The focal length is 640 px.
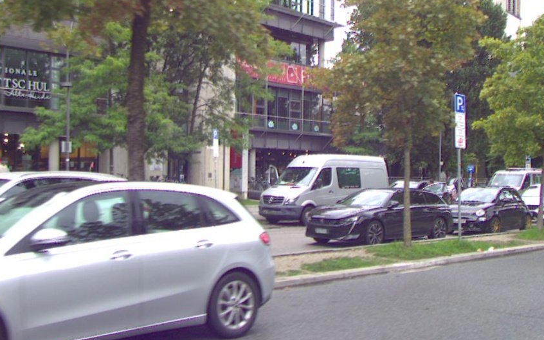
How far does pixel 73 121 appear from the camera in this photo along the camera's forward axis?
83.9ft

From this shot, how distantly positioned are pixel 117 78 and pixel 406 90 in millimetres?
15373

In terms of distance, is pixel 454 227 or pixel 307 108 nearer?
pixel 454 227

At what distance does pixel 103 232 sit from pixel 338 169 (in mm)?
18195

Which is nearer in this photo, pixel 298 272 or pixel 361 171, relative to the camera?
pixel 298 272

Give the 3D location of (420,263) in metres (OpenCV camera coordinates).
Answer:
(2.81, 1.73, 12.50)

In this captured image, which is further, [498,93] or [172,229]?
[498,93]

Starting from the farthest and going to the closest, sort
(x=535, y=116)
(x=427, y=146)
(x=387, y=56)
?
(x=427, y=146) → (x=535, y=116) → (x=387, y=56)

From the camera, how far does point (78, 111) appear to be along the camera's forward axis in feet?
82.7

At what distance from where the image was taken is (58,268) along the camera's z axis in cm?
505

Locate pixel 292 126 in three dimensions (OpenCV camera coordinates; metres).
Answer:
(1.51, -3.15, 48.29)

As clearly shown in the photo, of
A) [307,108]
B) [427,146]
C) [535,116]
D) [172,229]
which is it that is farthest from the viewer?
[307,108]

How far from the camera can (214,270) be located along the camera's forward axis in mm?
6145

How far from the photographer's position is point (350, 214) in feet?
49.8

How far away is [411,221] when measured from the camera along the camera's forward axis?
54.3 ft

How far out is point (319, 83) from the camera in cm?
1328

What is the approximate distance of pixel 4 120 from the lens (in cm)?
3189

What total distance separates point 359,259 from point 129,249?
7093mm

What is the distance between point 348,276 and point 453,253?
391 cm

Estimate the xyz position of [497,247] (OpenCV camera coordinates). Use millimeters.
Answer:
(5185, 1728, 15320)

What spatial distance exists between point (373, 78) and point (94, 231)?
8.17 meters

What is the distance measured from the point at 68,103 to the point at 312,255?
57.7ft

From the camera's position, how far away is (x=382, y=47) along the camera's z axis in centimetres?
1406
